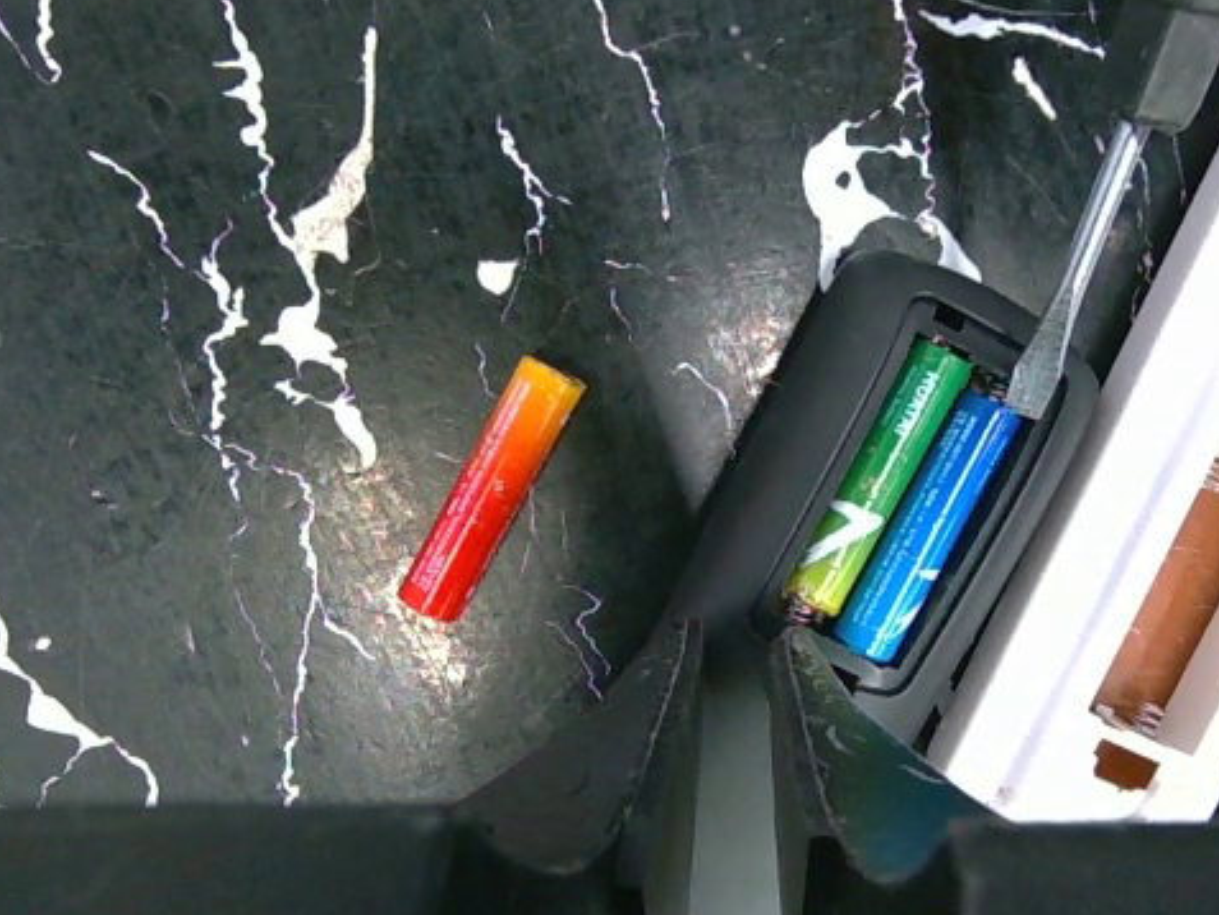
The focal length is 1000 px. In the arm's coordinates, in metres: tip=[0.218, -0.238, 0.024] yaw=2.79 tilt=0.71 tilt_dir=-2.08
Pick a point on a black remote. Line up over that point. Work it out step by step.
Black remote: pixel (808, 499)
Going straight down, the gripper lands at: (733, 647)
Error right in the picture ≈ 0.011 m
Error up in the picture ≈ 0.022 m
Picture right, in the arm's axes = (cos(yaw), sin(yaw)) = (cos(2.79), sin(2.79)) = (-0.939, 0.344)
Picture up, in the arm's axes = (-sin(yaw), cos(yaw)) = (-0.344, -0.939)
Move = error right × picture right + error up × picture up = 0.011 × (-0.939, 0.344) + 0.022 × (-0.344, -0.939) = (-0.018, -0.017) m
New position = tip + move = (0.218, -0.238) + (-0.018, -0.017) = (0.200, -0.255) m
Length of the move = √((-0.018)² + (-0.017)²) = 0.025 m
Lined up already (within 0.02 m)? 0.025 ≥ 0.02, so no
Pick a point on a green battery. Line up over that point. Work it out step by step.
Green battery: pixel (877, 474)
Going straight down, the gripper lands at: (733, 647)
Error right in the picture ≈ 0.021 m
Error up in the picture ≈ 0.026 m
Picture right, in the arm's axes = (cos(yaw), sin(yaw)) = (cos(2.79), sin(2.79)) = (-0.939, 0.344)
Picture up, in the arm's axes = (-sin(yaw), cos(yaw)) = (-0.344, -0.939)
Move = error right × picture right + error up × picture up = 0.021 × (-0.939, 0.344) + 0.026 × (-0.344, -0.939) = (-0.029, -0.017) m
New position = tip + move = (0.218, -0.238) + (-0.029, -0.017) = (0.189, -0.255) m
Length of the move = √((-0.029)² + (-0.017)²) = 0.034 m
Lined up already (within 0.02 m)? 0.034 ≥ 0.02, so no
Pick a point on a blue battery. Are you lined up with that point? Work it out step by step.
Blue battery: pixel (936, 525)
Going straight down, the gripper lands at: (733, 647)
Error right in the picture ≈ 0.030 m
Error up in the picture ≈ 0.019 m
Picture right, in the arm's axes = (cos(yaw), sin(yaw)) = (cos(2.79), sin(2.79)) = (-0.939, 0.344)
Picture up, in the arm's axes = (-sin(yaw), cos(yaw)) = (-0.344, -0.939)
Move = error right × picture right + error up × picture up = 0.030 × (-0.939, 0.344) + 0.019 × (-0.344, -0.939) = (-0.035, -0.008) m
New position = tip + move = (0.218, -0.238) + (-0.035, -0.008) = (0.183, -0.246) m
Length of the move = √((-0.035)² + (-0.008)²) = 0.036 m
Lined up (within 0.02 m)? 0.036 ≥ 0.02, so no
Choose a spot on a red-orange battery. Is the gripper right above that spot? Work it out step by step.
Red-orange battery: pixel (491, 486)
Going straight down, the gripper lands at: (733, 647)
Error right in the picture ≈ -0.036 m
Error up in the picture ≈ 0.023 m
Picture right, in the arm's axes = (cos(yaw), sin(yaw)) = (cos(2.79), sin(2.79)) = (-0.939, 0.344)
Picture up, in the arm's axes = (-sin(yaw), cos(yaw)) = (-0.344, -0.939)
Move = error right × picture right + error up × picture up = -0.036 × (-0.939, 0.344) + 0.023 × (-0.344, -0.939) = (0.026, -0.034) m
New position = tip + move = (0.218, -0.238) + (0.026, -0.034) = (0.244, -0.272) m
Length of the move = √(0.026² + (-0.034)²) = 0.043 m
Lined up (within 0.02 m)? 0.043 ≥ 0.02, so no
